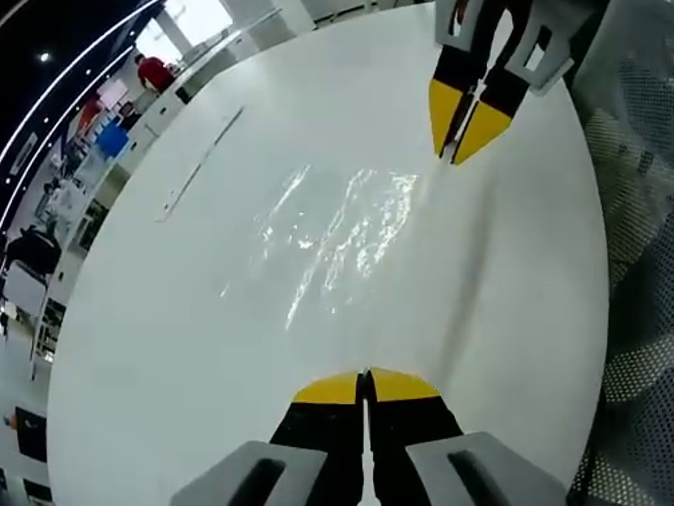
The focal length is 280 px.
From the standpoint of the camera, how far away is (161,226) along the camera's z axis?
42.9 centimetres

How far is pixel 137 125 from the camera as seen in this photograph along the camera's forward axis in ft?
5.920

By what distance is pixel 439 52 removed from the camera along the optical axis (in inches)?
13.18

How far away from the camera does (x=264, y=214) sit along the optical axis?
0.303m

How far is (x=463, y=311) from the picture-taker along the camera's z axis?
6.56 inches

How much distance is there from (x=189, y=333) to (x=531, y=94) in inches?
18.10

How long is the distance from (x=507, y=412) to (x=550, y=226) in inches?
5.13

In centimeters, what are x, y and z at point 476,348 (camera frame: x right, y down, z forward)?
(8.4, 6.0, 15.1)

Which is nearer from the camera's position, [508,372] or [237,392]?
[508,372]

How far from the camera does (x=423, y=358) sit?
0.539 feet

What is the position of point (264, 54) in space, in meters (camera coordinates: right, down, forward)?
(-0.275, -0.700, 0.806)

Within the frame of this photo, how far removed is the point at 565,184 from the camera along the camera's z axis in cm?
16.6

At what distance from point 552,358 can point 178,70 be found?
4716 mm

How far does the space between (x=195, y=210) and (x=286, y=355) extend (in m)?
0.286

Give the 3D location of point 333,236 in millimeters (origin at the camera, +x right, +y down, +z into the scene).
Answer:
(-3, -14, 244)

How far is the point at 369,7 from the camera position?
1700 millimetres

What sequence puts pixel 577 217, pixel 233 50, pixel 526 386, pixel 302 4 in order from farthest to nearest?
pixel 302 4, pixel 233 50, pixel 577 217, pixel 526 386

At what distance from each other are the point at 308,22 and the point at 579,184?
482.3 cm

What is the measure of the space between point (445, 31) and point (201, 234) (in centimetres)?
34.9

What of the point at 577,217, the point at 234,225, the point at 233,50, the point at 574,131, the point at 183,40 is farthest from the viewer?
the point at 183,40

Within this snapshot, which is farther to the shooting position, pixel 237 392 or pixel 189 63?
pixel 189 63

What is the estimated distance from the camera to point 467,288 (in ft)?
0.564

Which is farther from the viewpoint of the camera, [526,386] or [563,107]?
[563,107]
